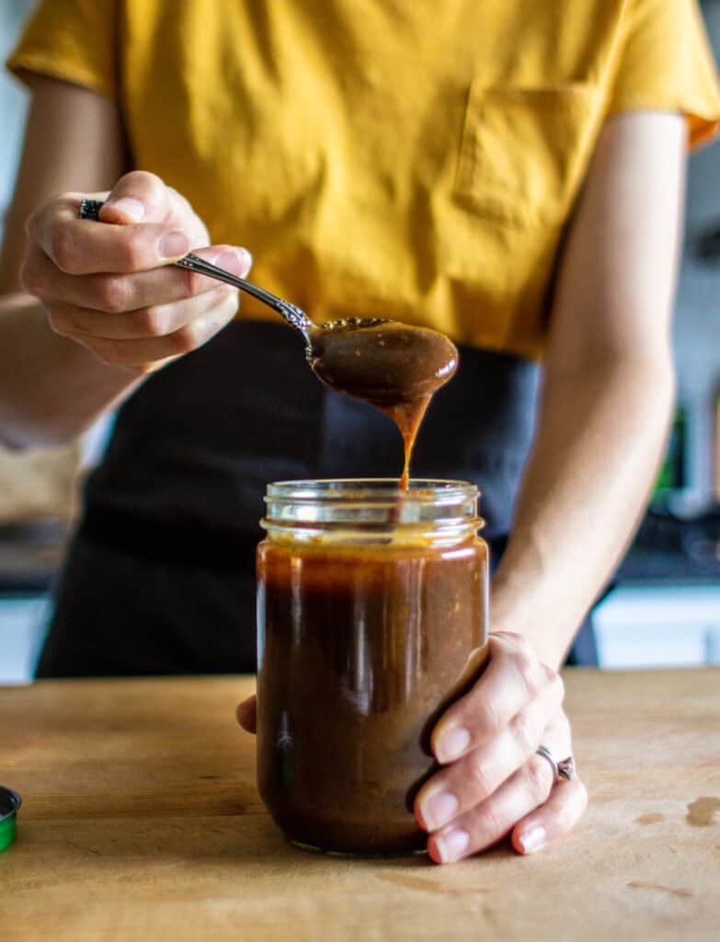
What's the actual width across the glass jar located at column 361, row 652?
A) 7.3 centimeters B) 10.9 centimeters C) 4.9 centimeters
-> A
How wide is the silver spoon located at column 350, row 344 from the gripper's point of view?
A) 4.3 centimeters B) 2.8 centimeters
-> B
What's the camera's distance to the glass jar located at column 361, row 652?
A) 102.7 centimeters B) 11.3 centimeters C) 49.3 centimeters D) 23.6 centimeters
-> C
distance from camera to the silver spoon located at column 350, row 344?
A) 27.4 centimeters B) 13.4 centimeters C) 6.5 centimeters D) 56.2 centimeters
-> D
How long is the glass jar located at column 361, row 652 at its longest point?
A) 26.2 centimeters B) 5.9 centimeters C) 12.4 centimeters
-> C
